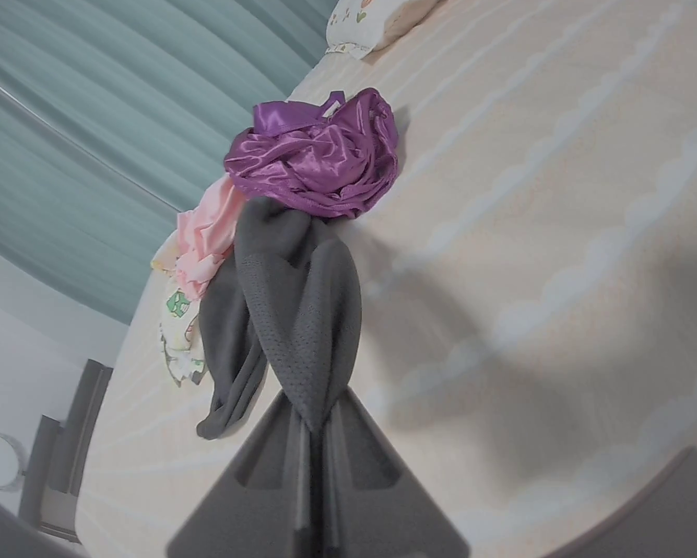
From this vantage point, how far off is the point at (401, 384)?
approximately 0.152 metres
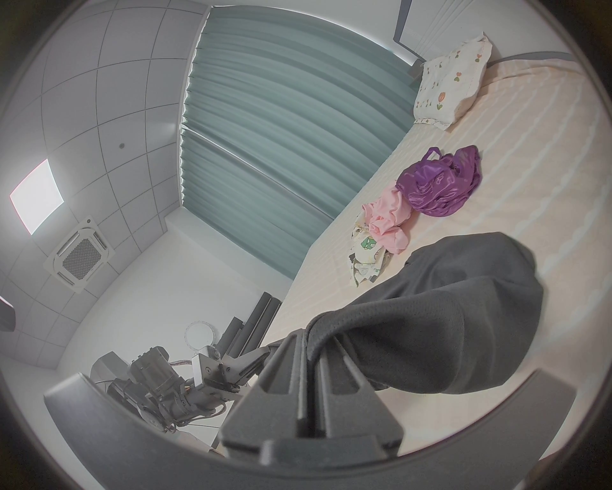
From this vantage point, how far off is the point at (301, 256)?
approximately 2.669 metres
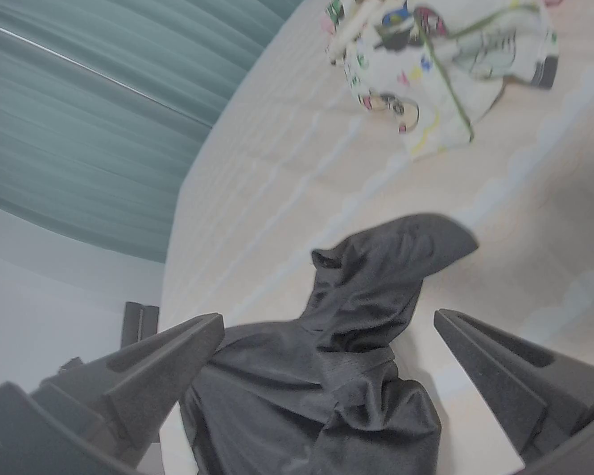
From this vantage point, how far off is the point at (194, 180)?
approximately 0.964 metres
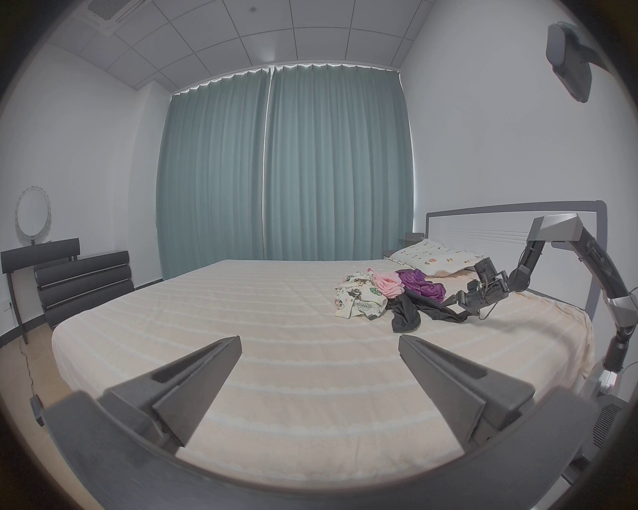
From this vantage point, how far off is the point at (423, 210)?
approximately 1.597 metres
